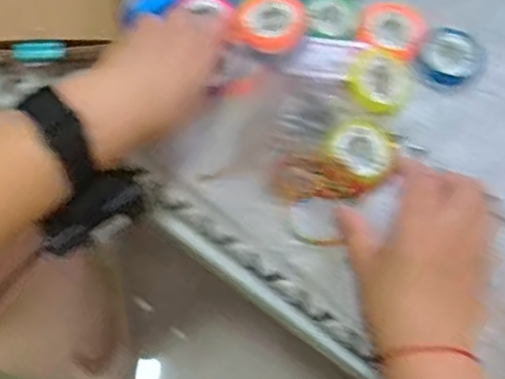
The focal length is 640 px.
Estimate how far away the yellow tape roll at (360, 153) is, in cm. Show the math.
Edges: (328, 134), (390, 169)
Physical size ≈ 5.5 cm
Apparent size = √((390 − 328)² + (169 − 134)²) = 71 px
Distance = focal length × physical size / apparent size = 640 × 5.5 / 71 = 49.6 cm
